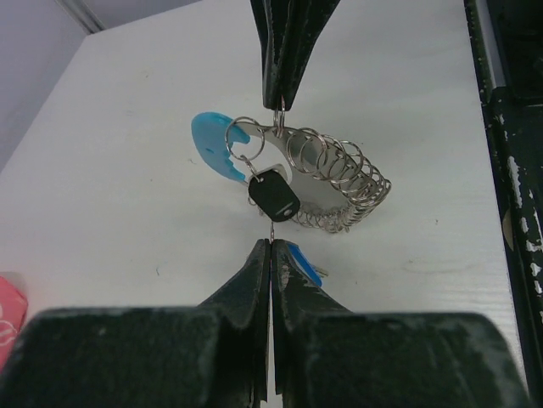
> Is it the surface at (179,94) or the surface at (529,191) that's closer to the camera?
surface at (529,191)
> Can you tell how far the surface at (310,240) is from the camera? Give it in centimeters.
29.5
> Figure out whether the surface at (241,60) or the surface at (423,307) is nearer the camera.
surface at (423,307)
> the camera and the surface at (159,320) more than 1.4 cm apart?
yes
> Depth estimate for the surface at (165,137), please. Give it in centimeters.
44.0
